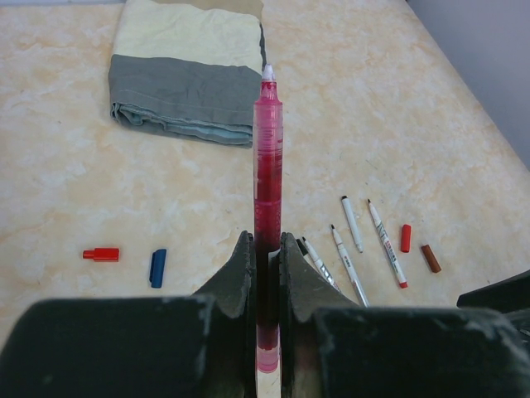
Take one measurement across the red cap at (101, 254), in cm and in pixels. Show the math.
True size ≈ 3.4 cm
Endpoints: (83, 254), (118, 254)
Size in pixels = 118 - 83 = 35 px
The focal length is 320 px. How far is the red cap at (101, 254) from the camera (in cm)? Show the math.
Depth = focal length × true size / size in pixels = 320 × 3.4 / 35 = 31.1 cm
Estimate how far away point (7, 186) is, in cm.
33.9
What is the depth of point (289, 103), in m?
0.52
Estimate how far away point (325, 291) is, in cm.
8.3
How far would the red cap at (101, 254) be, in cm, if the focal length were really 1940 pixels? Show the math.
Depth = focal length × true size / size in pixels = 1940 × 3.4 / 35 = 188.5 cm
